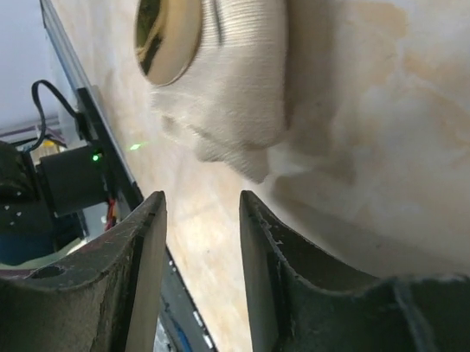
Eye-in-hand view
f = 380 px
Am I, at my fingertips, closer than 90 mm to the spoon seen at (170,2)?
yep
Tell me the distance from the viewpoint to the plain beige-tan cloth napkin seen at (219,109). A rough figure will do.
about 107 mm
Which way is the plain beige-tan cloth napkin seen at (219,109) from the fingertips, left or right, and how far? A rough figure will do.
6 mm right
